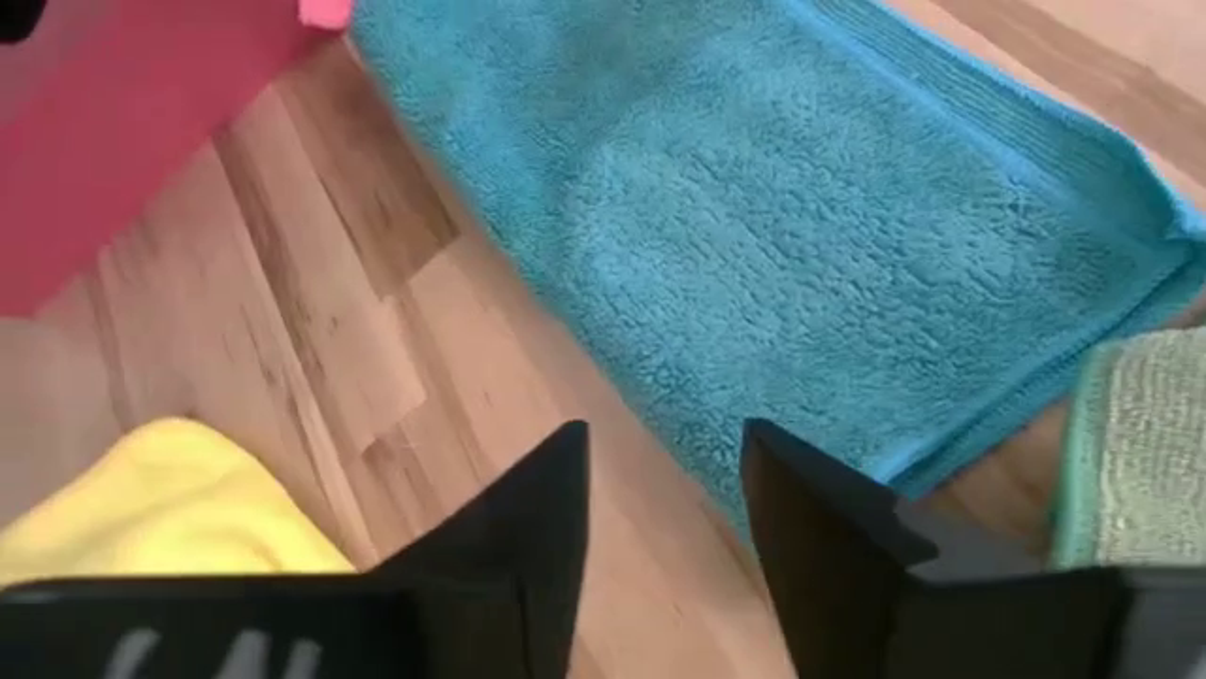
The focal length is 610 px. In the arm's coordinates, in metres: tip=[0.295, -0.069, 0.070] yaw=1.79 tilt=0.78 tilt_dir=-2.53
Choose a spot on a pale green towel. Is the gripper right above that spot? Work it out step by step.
Pale green towel: at (1133, 483)
Where the gripper would land: (746, 492)
Gap right in the picture ≈ 0.081 m
Gap up in the picture ≈ -0.006 m
Picture right, in the arm's axes = (cos(yaw), sin(yaw)) = (cos(1.79), sin(1.79)) = (-0.217, 0.976)
Picture up, in the arm's axes = (-sin(yaw), cos(yaw)) = (-0.976, -0.217)
Move = gap right * picture right + gap up * picture up = 0.081 * (-0.217, 0.976) + (-0.006) * (-0.976, -0.217) = (-0.012, 0.080) m
Target = tip + move = (0.295, -0.069) + (-0.012, 0.080) = (0.283, 0.011) m
Distance to move = sqrt((-0.012)^2 + 0.080^2) = 0.081 m
Lined up (within 0.02 m)? 0.081 >= 0.02, so no
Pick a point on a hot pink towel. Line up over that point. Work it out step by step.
Hot pink towel: at (127, 83)
Where the gripper would land: (746, 492)
Gap right in the picture ≈ -0.257 m
Gap up in the picture ≈ 0.185 m
Picture right, in the arm's axes = (cos(yaw), sin(yaw)) = (cos(1.79), sin(1.79)) = (-0.217, 0.976)
Picture up, in the arm's axes = (-sin(yaw), cos(yaw)) = (-0.976, -0.217)
Move = gap right * picture right + gap up * picture up = -0.257 * (-0.217, 0.976) + 0.185 * (-0.976, -0.217) = (-0.125, -0.291) m
Target = tip + move = (0.295, -0.069) + (-0.125, -0.291) = (0.170, -0.360) m
Distance to move = sqrt((-0.125)^2 + (-0.291)^2) = 0.317 m
Already lined up (within 0.02 m)? 0.317 >= 0.02, so no
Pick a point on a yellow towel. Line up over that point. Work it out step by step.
Yellow towel: at (178, 510)
Where the gripper would land: (746, 492)
Gap right in the picture ≈ -0.195 m
Gap up in the picture ≈ -0.003 m
Picture right, in the arm's axes = (cos(yaw), sin(yaw)) = (cos(1.79), sin(1.79)) = (-0.217, 0.976)
Picture up, in the arm's axes = (-sin(yaw), cos(yaw)) = (-0.976, -0.217)
Move = gap right * picture right + gap up * picture up = -0.195 * (-0.217, 0.976) + (-0.003) * (-0.976, -0.217) = (0.045, -0.190) m
Target = tip + move = (0.295, -0.069) + (0.045, -0.190) = (0.340, -0.259) m
Distance to move = sqrt(0.045^2 + (-0.190)^2) = 0.195 m
Already lined up (within 0.02 m)? 0.195 >= 0.02, so no
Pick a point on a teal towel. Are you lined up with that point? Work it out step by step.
Teal towel: at (831, 234)
Where the gripper would land: (746, 492)
Gap right in the picture ≈ 0.033 m
Gap up in the picture ≈ 0.077 m
Picture right, in the arm's axes = (cos(yaw), sin(yaw)) = (cos(1.79), sin(1.79)) = (-0.217, 0.976)
Picture up, in the arm's axes = (-sin(yaw), cos(yaw)) = (-0.976, -0.217)
Move = gap right * picture right + gap up * picture up = 0.033 * (-0.217, 0.976) + 0.077 * (-0.976, -0.217) = (-0.082, 0.015) m
Target = tip + move = (0.295, -0.069) + (-0.082, 0.015) = (0.213, -0.054) m
Distance to move = sqrt((-0.082)^2 + 0.015^2) = 0.083 m
Lined up (within 0.02 m)? 0.083 >= 0.02, so no
